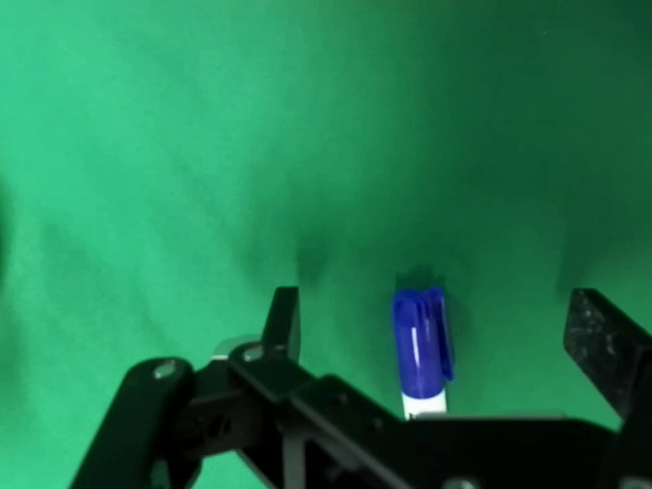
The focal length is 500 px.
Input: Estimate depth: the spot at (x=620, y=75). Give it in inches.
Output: Estimated at 6.1 in.
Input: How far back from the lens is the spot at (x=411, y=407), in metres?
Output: About 0.179 m.
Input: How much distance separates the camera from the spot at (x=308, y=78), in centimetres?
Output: I'd estimate 16.2 cm.
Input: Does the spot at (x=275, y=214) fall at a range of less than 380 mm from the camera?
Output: Yes
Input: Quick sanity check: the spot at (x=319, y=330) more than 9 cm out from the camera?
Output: Yes
